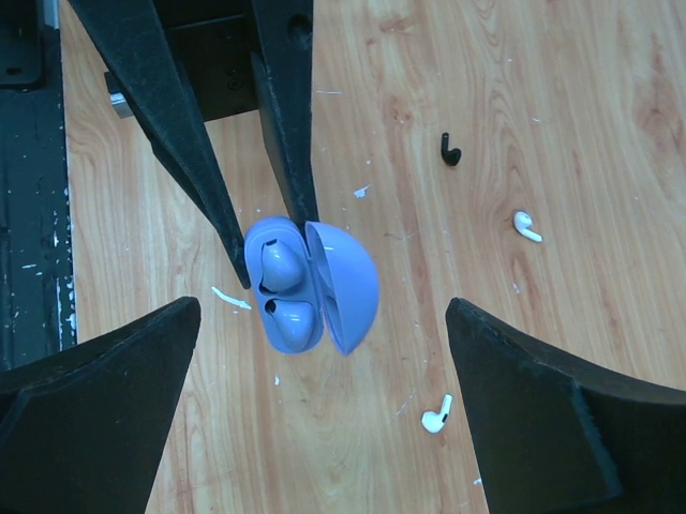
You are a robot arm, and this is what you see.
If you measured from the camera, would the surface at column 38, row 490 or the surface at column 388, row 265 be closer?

surface at column 38, row 490

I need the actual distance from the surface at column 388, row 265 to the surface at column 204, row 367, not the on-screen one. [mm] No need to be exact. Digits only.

165

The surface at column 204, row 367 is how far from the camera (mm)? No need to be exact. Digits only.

309

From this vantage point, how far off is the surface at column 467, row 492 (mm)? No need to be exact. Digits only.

328

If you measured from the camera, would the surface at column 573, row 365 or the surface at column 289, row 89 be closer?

surface at column 573, row 365

